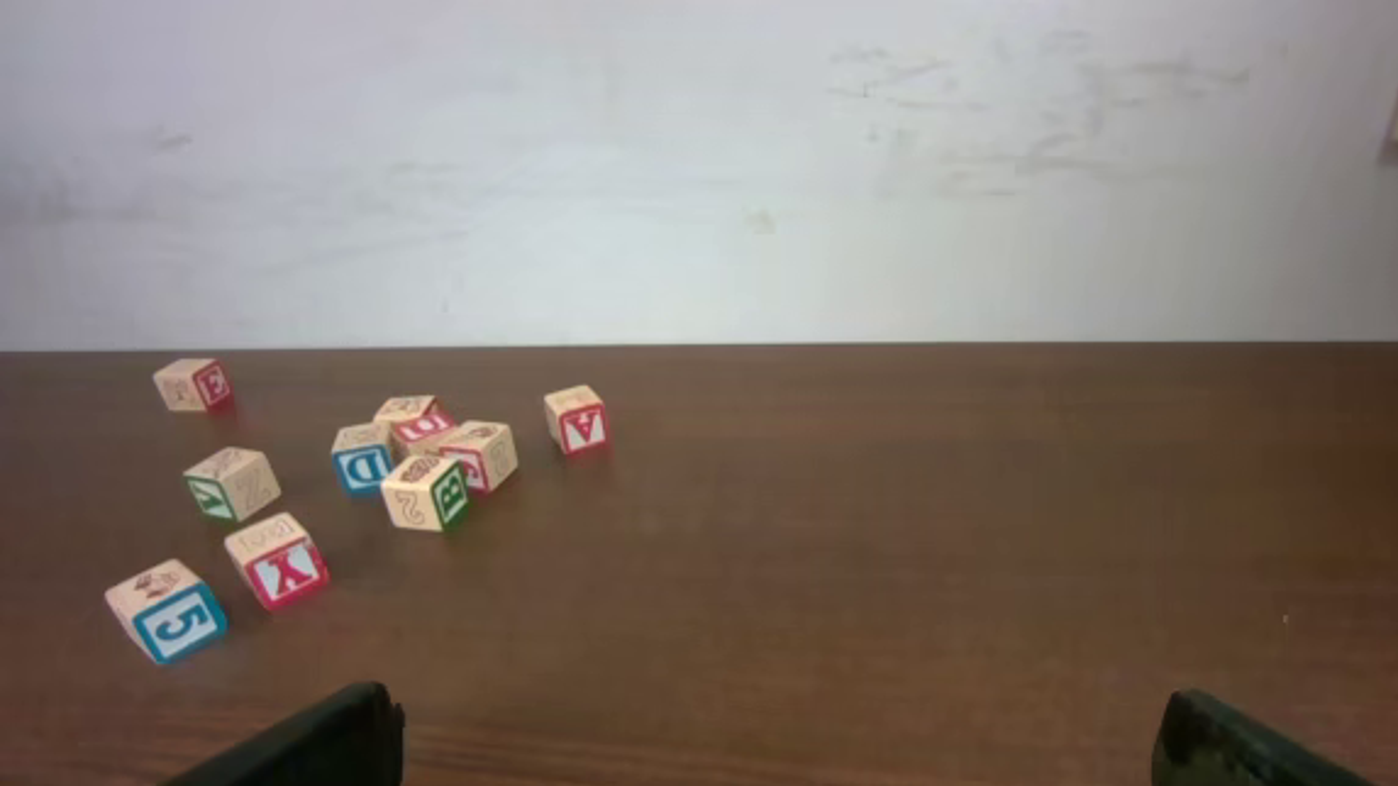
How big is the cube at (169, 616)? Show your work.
True size ≈ 4.1 cm
Edges: (147, 572), (188, 653)
Size in pixels = sqrt((188 - 147)^2 + (653 - 572)^2) = 91 px
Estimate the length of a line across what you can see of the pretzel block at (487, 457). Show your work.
True size ≈ 3.8 cm
Edges: (463, 426), (504, 478)
Size in pixels = sqrt((504 - 463)^2 + (478 - 426)^2) = 66 px
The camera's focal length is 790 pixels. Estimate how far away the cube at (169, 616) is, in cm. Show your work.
Depth = focal length * true size / size in pixels = 790 * 4.1 / 91 = 35.6 cm
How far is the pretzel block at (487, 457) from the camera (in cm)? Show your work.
Depth = focal length * true size / size in pixels = 790 * 3.8 / 66 = 45.5 cm
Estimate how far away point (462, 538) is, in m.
0.42
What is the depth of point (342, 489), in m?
0.47
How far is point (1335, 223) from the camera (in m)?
0.55
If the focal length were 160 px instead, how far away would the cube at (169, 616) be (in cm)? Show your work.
Depth = focal length * true size / size in pixels = 160 * 4.1 / 91 = 7.2 cm
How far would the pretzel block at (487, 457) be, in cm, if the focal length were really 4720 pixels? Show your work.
Depth = focal length * true size / size in pixels = 4720 * 3.8 / 66 = 271.8 cm
